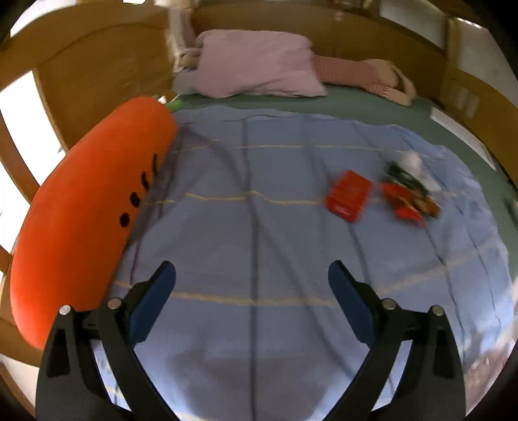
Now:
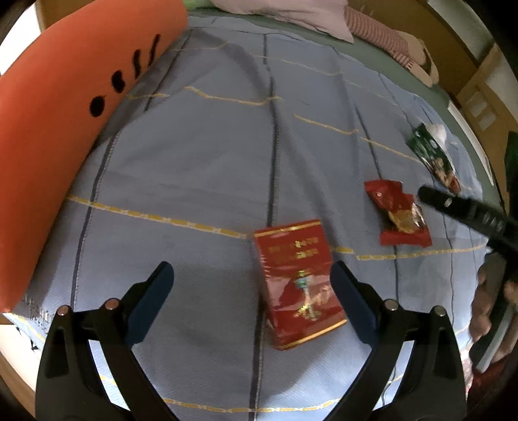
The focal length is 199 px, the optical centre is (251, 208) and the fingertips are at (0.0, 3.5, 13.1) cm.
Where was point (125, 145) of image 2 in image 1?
[148, 246]
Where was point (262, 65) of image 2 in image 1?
[241, 160]
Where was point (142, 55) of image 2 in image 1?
[147, 174]
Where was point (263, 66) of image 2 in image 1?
[242, 161]
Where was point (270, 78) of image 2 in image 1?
[247, 173]
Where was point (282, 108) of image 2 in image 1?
[258, 200]
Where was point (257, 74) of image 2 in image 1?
[237, 171]
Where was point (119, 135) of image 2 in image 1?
[143, 238]
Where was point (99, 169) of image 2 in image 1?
[133, 263]
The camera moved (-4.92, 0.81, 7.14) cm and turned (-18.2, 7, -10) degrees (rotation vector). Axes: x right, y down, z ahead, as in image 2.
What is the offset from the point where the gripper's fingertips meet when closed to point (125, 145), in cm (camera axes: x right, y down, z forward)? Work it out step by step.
Same point in image 1: (148, 246)
Lens distortion: too large to triangulate
Depth by eye ≈ 15.7 cm
Right of the camera ≈ -12.2 cm
Down from the camera ≈ -6.2 cm
Offset = (right, down, depth) − fingertips = (-12.2, -6.2, 15.7) − (0.0, 3.5, 13.1) = (-12.2, -9.7, 2.6) cm
Is that point where the fingertips would close? no
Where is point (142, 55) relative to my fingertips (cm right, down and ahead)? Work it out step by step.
Same point in image 1: (147, 174)
Lens distortion: too large to triangulate
Depth by eye ≈ 14.0 cm
Right of the camera ≈ -11.7 cm
Down from the camera ≈ -16.5 cm
Offset = (right, down, depth) − fingertips = (-11.7, -16.5, 14.0) − (0.0, 3.5, 13.1) = (-11.7, -20.0, 0.9) cm
Is that point where the fingertips would close? no
